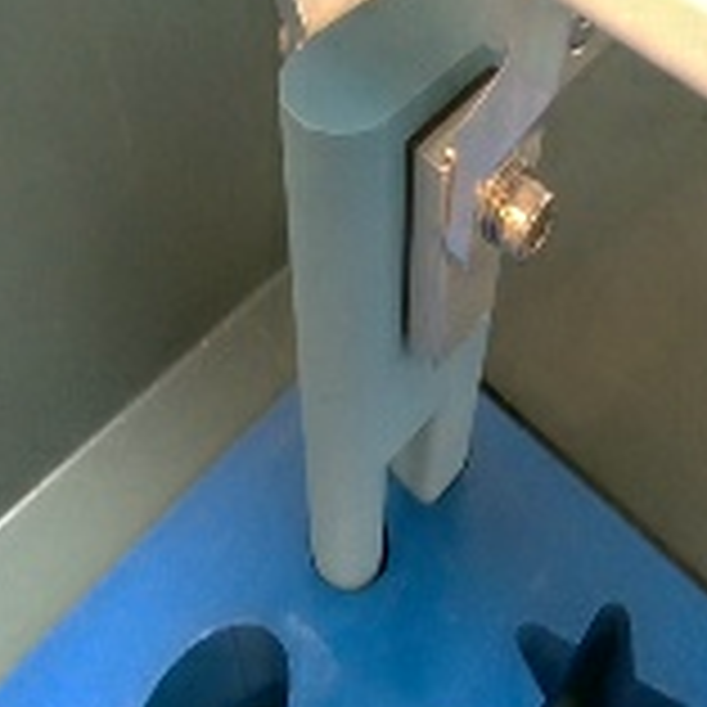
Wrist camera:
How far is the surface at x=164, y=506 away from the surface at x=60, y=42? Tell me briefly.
Straight line: 0.124 metres.

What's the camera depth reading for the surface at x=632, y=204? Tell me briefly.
About 0.253 metres from the camera.

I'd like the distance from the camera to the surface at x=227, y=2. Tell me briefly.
Roughly 0.271 metres.

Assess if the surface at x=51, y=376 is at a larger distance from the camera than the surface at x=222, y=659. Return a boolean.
true

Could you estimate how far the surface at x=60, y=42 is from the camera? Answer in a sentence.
The camera is 0.234 metres from the surface at x=60, y=42.

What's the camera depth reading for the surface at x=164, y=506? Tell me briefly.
About 0.261 metres.

